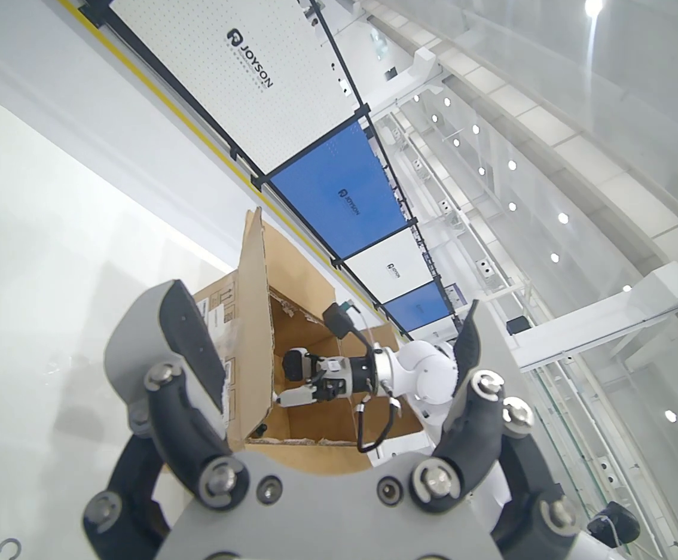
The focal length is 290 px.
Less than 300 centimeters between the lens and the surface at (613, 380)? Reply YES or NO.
NO
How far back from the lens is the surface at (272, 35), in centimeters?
187.7 centimeters or so.
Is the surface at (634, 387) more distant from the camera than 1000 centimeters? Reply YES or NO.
NO
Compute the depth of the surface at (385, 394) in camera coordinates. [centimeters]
44.0 centimeters.
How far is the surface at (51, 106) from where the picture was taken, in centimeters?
110.7 centimeters or so.
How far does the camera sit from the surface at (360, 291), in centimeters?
Maybe 434.4 centimeters.
